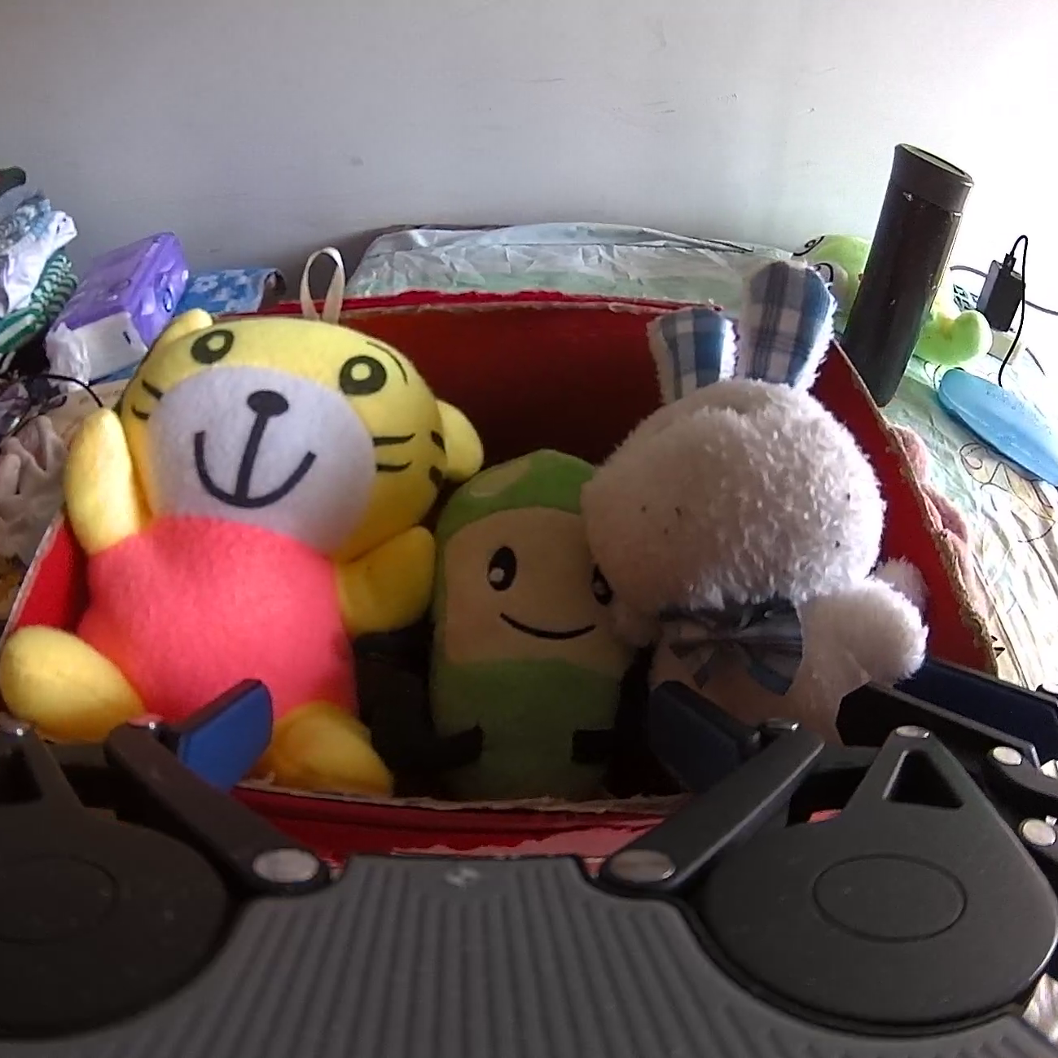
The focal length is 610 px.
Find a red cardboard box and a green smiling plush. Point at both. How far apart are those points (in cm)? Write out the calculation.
Red cardboard box: pixel (530, 375), depth ≈ 25.3 cm
Green smiling plush: pixel (530, 618), depth ≈ 17.9 cm
Gap across the image ≈ 9.5 cm
Depth gap = 25.3 - 17.9 = 7.4 cm
Straight-line distance = √(gap across the image² + depth gap²) = √(9.5² + 7.4²) = 12.0 cm
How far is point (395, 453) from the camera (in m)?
0.193
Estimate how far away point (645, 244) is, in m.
0.529
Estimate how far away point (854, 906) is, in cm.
4.6
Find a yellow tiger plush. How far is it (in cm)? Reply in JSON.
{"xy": [237, 506], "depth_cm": 16.9}
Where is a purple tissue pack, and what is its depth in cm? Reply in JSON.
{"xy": [131, 294], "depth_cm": 42.7}
